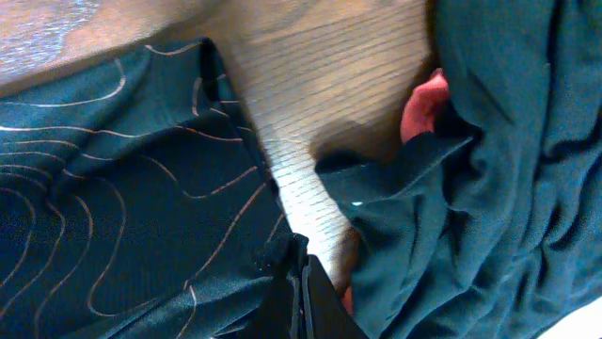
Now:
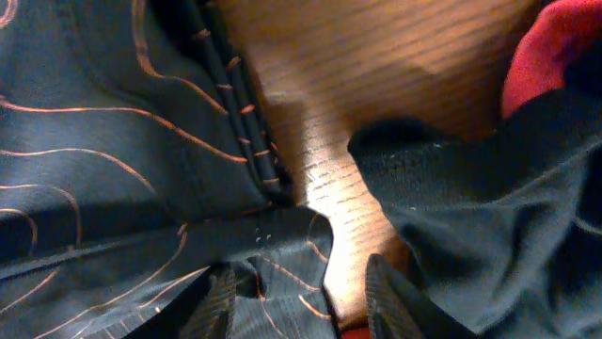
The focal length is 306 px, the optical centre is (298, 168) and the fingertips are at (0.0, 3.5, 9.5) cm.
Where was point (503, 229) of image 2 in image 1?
[407, 212]
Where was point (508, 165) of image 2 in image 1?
[401, 174]
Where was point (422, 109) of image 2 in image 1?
[357, 145]
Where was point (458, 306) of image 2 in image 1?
[389, 267]
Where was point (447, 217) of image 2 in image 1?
[376, 208]
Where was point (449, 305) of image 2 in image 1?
[383, 266]
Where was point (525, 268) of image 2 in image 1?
[423, 236]
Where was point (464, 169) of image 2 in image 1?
[378, 178]
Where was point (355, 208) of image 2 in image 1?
[322, 209]
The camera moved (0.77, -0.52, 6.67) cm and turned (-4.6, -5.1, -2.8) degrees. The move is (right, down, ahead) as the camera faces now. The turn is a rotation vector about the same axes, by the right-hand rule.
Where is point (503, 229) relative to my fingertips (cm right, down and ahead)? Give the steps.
Match in image 1: (407, 212)
Lens distortion: small
With the camera's turn undone = (407, 212) rotated by (4.6, 5.1, 2.8) degrees = (436, 194)
Parallax in x = 436 - 503 = -67 px
Pixels from centre = 436 - 298 = 138 px
Depth = (focal length · move right - pixels from centre · move ahead) / parallax = (306 · 0.77 - 138 · 6.67) / (-67) = (235.62 - 920.46) / (-67) = -684.84 / (-67) = 10.2 cm
Right of the camera = (x - centre x) · depth / focal length = (503 - 298) · 10.2 / 306 = 6.8 cm
Down from the camera = (y - centre y) · depth / focal length = (229 - 168) · 10.2 / 306 = 2.0 cm
From the fingertips = (right, down, depth) - fingertips = (6.8, 2.0, 10.2) - (0.0, 3.5, 9.5) = (6.8, -1.5, 0.7) cm
Would closing now pinch that exact spot? no
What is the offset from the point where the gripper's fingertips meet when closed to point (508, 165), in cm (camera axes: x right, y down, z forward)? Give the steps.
Match in image 1: (401, 174)
Lens distortion: small
With the camera's turn undone = (401, 174) rotated by (4.6, 5.1, 2.8) degrees = (433, 155)
Parallax in x = 433 - 508 = -75 px
Pixels from centre = 433 - 298 = 135 px
Depth = (focal length · move right - pixels from centre · move ahead) / parallax = (306 · 0.77 - 135 · 6.67) / (-75) = (235.62 - 900.45) / (-75) = -664.83 / (-75) = 8.9 cm
Right of the camera = (x - centre x) · depth / focal length = (508 - 298) · 8.9 / 306 = 6.1 cm
Down from the camera = (y - centre y) · depth / focal length = (165 - 168) · 8.9 / 306 = -0.1 cm
From the fingertips = (right, down, depth) - fingertips = (6.1, -0.1, 8.9) - (0.0, 3.5, 9.5) = (6.1, -3.6, -0.6) cm
Would closing now pinch that exact spot? no
